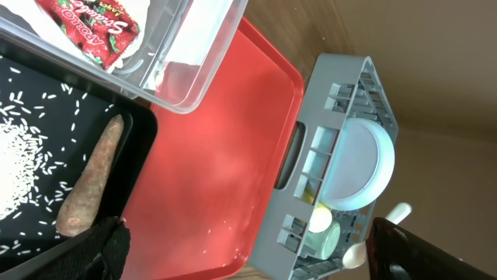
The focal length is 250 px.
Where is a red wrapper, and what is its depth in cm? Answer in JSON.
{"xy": [95, 22], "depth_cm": 21.5}
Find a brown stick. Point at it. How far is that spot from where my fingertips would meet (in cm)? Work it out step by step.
Where the fingertips would meet: pixel (246, 229), depth ~ 9.5 cm
Brown stick: pixel (78, 211), depth ~ 23.7 cm
Ahead = object depth - fingertip depth = 23.7 - 9.5 = 14.2 cm
Right of the fingertips ~ -16.1 cm
Down from the fingertips ~ 3.3 cm
Distance = sqrt(ahead**2 + right**2 + down**2) = sqrt(14.2**2 + (-16.1)**2 + 3.3**2) = 21.7 cm
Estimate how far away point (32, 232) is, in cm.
23.7
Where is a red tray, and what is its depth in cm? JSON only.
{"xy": [194, 214], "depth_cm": 38.3}
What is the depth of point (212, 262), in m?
0.44
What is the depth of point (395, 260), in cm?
7.8
